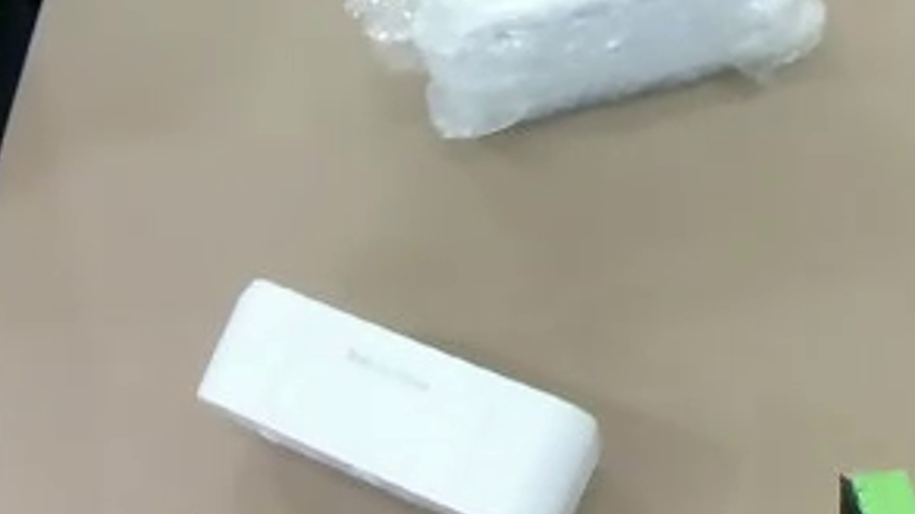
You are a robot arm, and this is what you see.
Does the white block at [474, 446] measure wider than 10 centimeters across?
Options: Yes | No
No

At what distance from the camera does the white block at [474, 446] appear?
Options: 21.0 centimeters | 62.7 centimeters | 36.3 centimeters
36.3 centimeters

